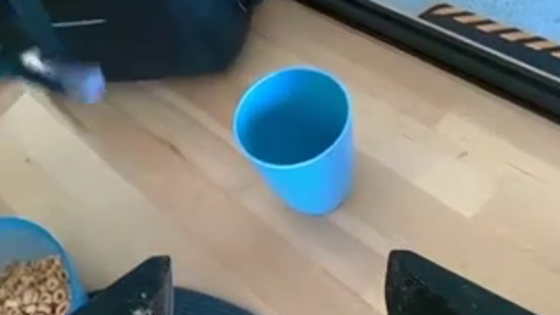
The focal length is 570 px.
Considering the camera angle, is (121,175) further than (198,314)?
Yes

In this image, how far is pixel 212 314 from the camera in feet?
1.40

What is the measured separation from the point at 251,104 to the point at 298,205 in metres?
0.09

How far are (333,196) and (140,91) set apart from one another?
0.800 feet

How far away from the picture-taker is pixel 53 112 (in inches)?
22.82

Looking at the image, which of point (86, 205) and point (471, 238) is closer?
point (471, 238)

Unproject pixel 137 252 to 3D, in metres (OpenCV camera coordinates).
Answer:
(-0.122, 0.081, 0.470)

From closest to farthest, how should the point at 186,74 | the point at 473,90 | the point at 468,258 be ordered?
the point at 468,258 → the point at 473,90 → the point at 186,74

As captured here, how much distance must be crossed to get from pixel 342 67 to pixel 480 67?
11.5 centimetres

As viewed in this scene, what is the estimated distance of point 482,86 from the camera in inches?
18.78

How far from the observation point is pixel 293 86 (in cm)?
40.6

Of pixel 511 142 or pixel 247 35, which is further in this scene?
pixel 247 35

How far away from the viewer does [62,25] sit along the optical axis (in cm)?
49.3

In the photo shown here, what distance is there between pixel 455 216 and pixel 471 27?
50.62 inches

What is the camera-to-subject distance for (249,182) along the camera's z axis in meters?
0.48

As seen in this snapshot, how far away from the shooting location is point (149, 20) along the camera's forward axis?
1.552ft

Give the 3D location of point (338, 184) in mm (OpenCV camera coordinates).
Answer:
(41, 20, 414)

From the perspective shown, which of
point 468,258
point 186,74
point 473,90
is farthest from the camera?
point 186,74

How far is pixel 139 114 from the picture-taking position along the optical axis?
0.55 meters

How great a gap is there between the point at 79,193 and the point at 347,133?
0.28 metres

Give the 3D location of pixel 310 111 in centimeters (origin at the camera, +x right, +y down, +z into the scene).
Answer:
(2.1, -3.3, 41.9)

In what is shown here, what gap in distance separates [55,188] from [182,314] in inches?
7.68

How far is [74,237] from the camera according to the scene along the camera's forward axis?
1.614ft
